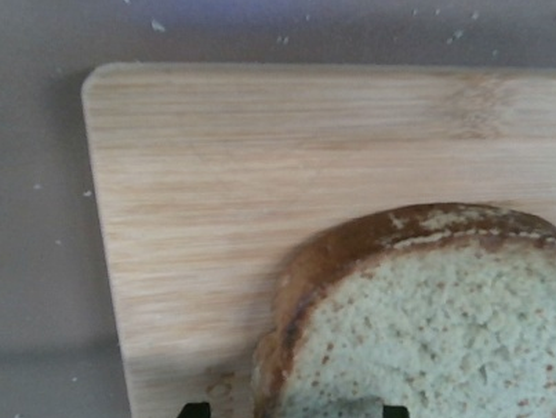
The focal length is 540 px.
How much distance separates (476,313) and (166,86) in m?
0.10

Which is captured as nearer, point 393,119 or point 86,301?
point 393,119

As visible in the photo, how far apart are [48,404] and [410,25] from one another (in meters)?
0.16

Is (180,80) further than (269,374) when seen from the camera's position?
No

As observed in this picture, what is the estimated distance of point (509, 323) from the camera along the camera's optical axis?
0.15 metres

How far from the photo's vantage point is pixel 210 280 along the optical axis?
0.487 ft

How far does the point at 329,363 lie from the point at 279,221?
0.136ft

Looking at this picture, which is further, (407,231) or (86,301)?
(86,301)

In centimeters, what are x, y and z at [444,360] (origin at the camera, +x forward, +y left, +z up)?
(15.3, -5.0, -4.5)

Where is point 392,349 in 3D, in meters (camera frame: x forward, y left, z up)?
(0.147, -0.032, -0.040)

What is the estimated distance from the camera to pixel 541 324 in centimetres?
15.2

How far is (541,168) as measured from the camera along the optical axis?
0.15 metres

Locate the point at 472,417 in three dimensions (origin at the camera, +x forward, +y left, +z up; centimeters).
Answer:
(16.4, -6.3, -6.8)

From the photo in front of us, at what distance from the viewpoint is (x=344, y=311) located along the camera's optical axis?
13.8 centimetres

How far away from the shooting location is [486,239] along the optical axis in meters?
0.14

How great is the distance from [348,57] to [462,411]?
0.11 m

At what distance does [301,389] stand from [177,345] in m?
0.04

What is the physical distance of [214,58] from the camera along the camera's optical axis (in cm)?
13.9

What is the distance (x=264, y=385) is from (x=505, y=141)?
0.318 feet

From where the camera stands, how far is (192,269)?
14.6 cm

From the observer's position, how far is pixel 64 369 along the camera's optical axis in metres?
0.17
